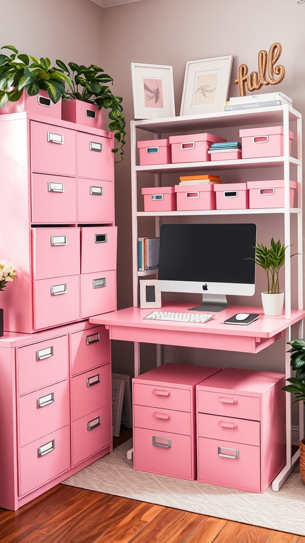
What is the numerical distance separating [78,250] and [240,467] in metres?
1.33

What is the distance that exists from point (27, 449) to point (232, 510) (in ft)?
3.15

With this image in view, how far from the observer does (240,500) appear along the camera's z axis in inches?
99.0

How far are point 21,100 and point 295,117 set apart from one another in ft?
4.70

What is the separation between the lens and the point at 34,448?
99.8 inches

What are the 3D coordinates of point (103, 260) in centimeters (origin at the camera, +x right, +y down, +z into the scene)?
(-27, -6, 302)

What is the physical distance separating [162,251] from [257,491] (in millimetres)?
1361

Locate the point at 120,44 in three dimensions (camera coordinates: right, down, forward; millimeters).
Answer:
(-209, -1503, 3621)

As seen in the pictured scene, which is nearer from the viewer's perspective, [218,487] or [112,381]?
[218,487]

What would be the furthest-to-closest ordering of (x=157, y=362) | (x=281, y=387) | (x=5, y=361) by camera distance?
(x=157, y=362) > (x=281, y=387) > (x=5, y=361)

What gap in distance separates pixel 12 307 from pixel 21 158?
690mm

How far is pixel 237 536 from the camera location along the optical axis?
2.23 meters

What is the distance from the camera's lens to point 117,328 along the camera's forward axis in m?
2.83

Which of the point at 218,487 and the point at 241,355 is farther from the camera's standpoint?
the point at 241,355

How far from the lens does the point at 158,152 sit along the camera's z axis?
3061mm

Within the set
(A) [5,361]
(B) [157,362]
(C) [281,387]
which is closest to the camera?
(A) [5,361]

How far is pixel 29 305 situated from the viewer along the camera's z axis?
8.27ft

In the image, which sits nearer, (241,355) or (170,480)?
(170,480)

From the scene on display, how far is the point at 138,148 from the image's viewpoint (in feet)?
11.1

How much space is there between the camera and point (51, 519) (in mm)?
2381

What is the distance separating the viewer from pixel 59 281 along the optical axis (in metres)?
2.68

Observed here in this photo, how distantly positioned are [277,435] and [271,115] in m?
1.63

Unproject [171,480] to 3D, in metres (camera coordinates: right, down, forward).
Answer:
(0.10, 1.04, 2.74)
